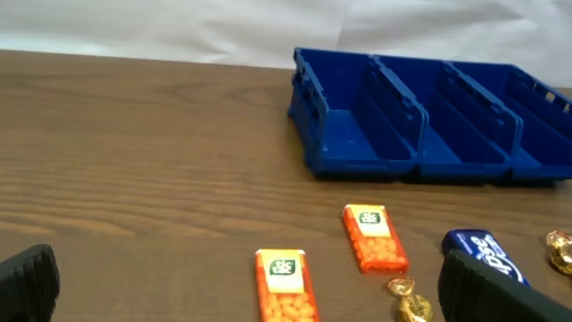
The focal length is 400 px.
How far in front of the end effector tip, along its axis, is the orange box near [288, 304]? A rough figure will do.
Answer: I'd say 12 cm.
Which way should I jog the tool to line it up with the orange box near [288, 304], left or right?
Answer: Looks like right.
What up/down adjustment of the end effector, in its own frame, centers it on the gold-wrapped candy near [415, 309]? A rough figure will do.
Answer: Move 17 cm down.
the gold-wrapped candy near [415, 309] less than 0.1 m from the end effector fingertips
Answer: No
